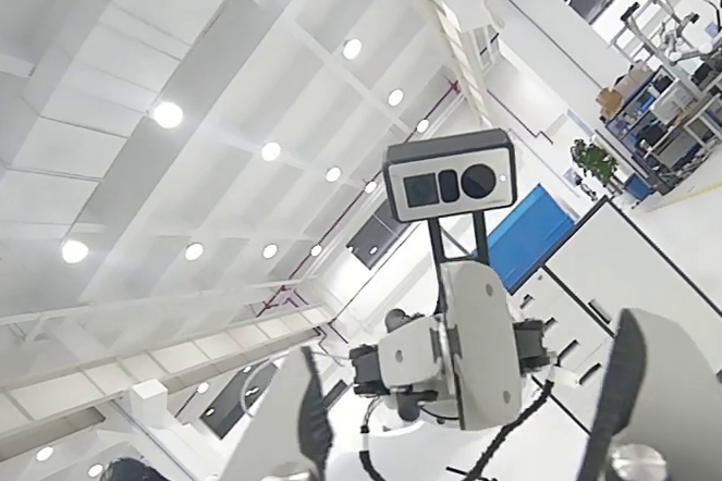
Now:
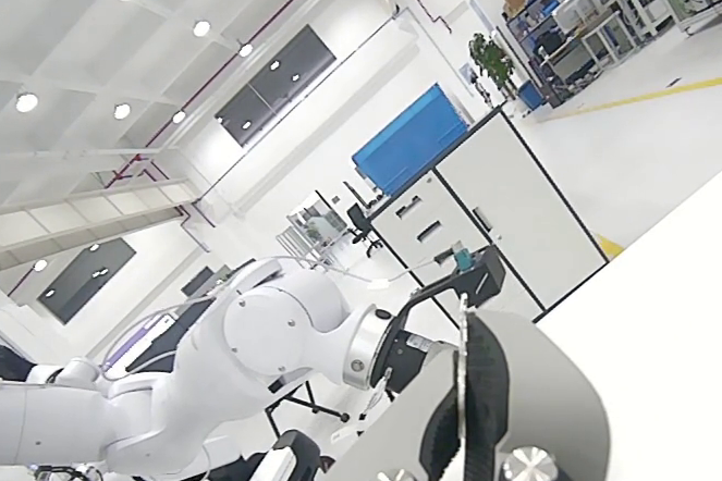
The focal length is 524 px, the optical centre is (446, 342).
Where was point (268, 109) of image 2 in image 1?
[391, 234]
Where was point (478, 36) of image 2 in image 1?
[579, 141]
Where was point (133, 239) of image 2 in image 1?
[278, 360]
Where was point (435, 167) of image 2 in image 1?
[544, 264]
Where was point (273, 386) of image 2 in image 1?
moved
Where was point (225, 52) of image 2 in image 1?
[353, 191]
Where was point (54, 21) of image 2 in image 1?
[209, 185]
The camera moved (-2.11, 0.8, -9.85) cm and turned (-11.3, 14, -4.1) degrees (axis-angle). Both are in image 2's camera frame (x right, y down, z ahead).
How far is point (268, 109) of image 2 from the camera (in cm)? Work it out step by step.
In image 1: (391, 234)
Lens distortion: small
With the camera's turn undone = (391, 234) rotated by (11.3, -14, 4.1) degrees = (260, 100)
Parallax in y = 100 - 109 = -9 px, too small to triangulate
Depth by eye ~ 616.4 cm
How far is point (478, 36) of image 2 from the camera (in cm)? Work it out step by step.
In image 1: (579, 141)
Lens distortion: small
With the camera's turn undone = (579, 141) rotated by (11.3, -14, 4.1) degrees = (473, 27)
Parallax in y = 27 - 36 = -9 px, too small to triangulate
Depth by eye ~ 583.8 cm
